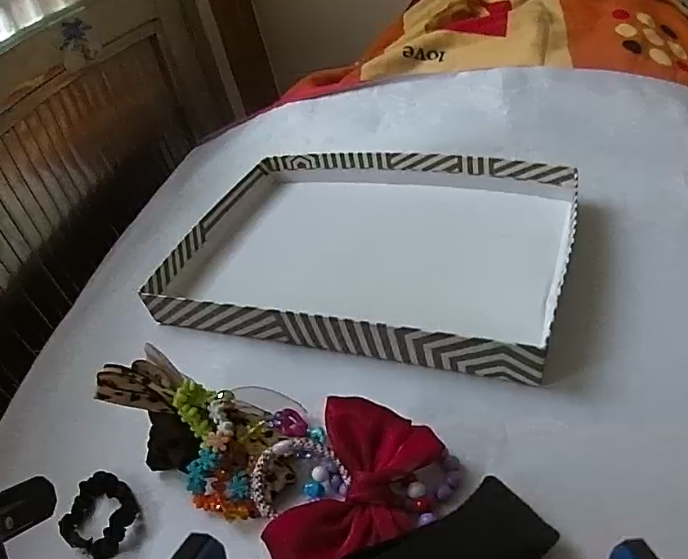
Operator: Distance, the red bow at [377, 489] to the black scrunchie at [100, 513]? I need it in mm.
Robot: 204
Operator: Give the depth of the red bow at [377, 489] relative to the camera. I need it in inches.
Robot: 9.2
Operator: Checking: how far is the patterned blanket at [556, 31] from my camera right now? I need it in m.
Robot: 0.575
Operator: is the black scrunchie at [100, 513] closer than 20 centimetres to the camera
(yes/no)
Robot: No
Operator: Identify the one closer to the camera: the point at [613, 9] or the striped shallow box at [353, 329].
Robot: striped shallow box at [353, 329]
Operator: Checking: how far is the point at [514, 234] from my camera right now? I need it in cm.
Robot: 40.7
